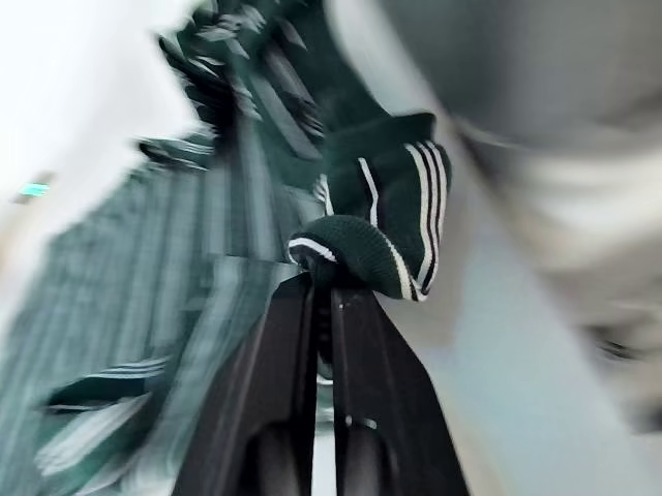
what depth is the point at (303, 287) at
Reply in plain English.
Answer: From where the picture was taken, the point at (303, 287) is about 7.6 cm away.
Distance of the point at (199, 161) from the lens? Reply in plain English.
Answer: The range from the camera to the point at (199, 161) is 30.6 cm.
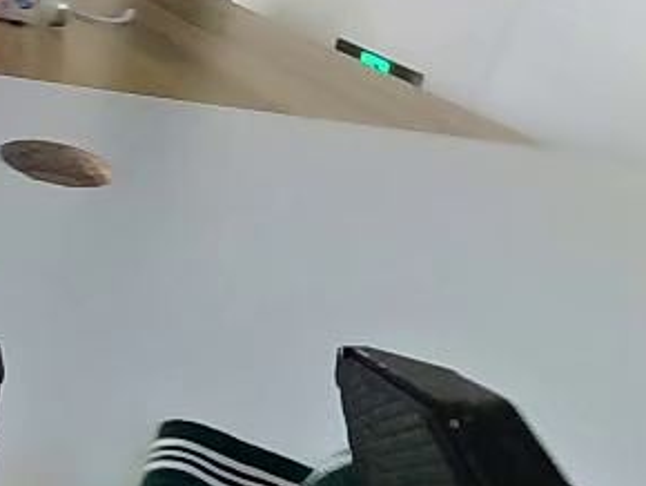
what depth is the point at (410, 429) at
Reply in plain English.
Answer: From where the picture was taken, the point at (410, 429) is about 7.6 cm away.
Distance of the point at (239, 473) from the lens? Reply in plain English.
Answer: The range from the camera to the point at (239, 473) is 15.2 cm.
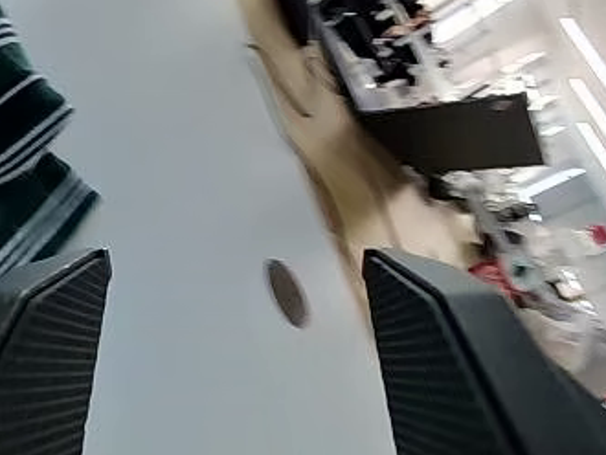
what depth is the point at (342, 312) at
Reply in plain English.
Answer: From where the picture was taken, the point at (342, 312) is about 42.5 cm away.
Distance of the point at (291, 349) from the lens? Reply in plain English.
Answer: The range from the camera to the point at (291, 349) is 33.2 cm.
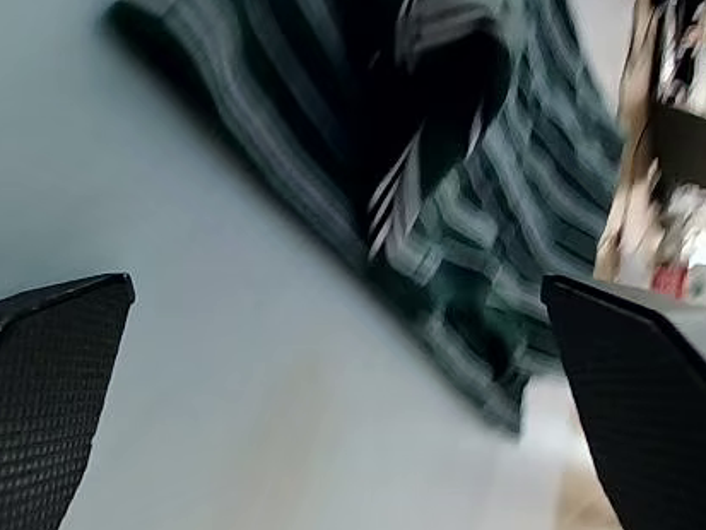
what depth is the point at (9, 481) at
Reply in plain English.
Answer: From where the picture was taken, the point at (9, 481) is about 6.5 cm away.
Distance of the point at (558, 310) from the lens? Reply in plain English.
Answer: The range from the camera to the point at (558, 310) is 9.6 cm.
